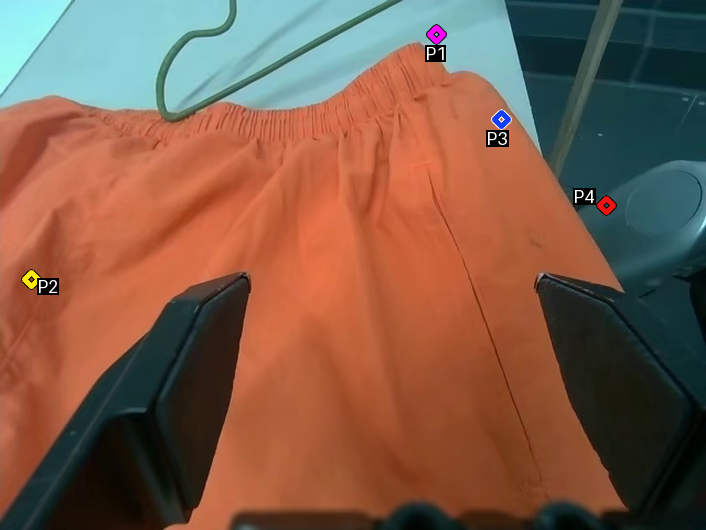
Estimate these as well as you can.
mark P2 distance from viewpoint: 19 centimeters
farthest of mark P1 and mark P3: mark P1
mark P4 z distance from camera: 39 centimeters
